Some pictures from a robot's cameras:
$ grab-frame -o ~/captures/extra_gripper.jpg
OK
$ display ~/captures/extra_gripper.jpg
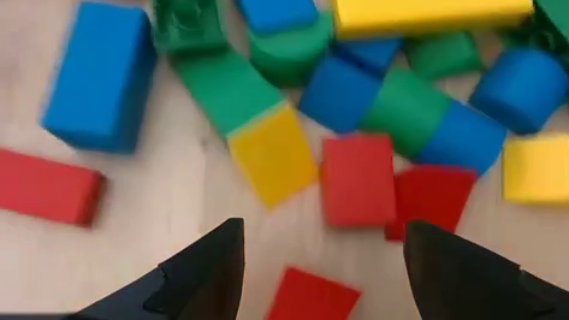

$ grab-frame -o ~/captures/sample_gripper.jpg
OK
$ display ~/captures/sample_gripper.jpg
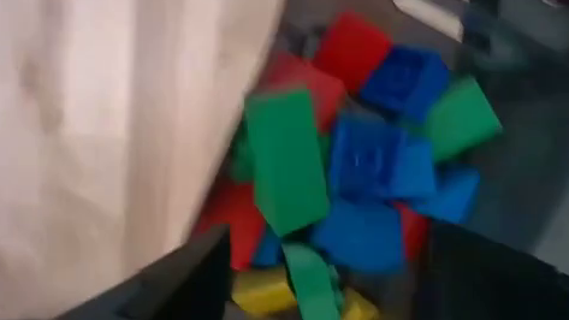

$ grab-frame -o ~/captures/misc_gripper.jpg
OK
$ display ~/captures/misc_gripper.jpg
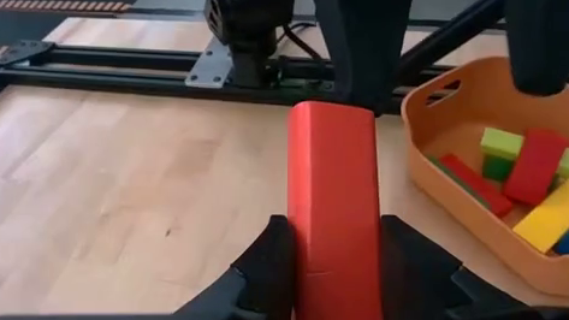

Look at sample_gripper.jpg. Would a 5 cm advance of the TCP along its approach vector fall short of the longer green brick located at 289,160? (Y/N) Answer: Y
